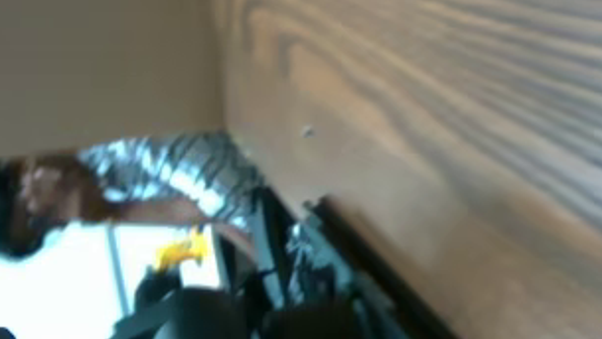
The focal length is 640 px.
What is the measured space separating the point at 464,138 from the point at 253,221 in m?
1.046

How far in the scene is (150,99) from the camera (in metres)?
0.863

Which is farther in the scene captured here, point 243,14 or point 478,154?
point 243,14

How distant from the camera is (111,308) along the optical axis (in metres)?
2.744

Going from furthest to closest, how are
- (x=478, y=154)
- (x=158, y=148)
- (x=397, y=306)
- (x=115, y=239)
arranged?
(x=115, y=239)
(x=158, y=148)
(x=397, y=306)
(x=478, y=154)

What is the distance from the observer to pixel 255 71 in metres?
0.679

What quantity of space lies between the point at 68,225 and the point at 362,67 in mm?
1048

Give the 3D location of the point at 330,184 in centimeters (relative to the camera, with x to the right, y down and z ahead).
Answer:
(2.4, 1.1, 50.8)

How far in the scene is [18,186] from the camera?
1261 mm

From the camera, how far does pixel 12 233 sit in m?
1.268

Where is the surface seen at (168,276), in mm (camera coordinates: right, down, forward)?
(-478, 390, 2399)

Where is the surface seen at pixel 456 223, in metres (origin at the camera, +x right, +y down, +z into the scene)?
(0.080, 0.027, 0.324)

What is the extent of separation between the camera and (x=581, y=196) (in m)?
0.230

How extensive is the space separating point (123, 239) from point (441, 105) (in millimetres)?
2486

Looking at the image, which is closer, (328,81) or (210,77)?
(328,81)

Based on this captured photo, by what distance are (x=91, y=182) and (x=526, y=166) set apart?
1170mm

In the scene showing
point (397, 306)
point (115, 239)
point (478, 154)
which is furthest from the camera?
point (115, 239)

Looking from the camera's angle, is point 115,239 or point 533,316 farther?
point 115,239

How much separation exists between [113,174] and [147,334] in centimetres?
103.5

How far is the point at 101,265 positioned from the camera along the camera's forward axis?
2.688 m

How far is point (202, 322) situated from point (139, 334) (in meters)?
0.035

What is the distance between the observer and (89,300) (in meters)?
2.716

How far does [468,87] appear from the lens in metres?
0.287
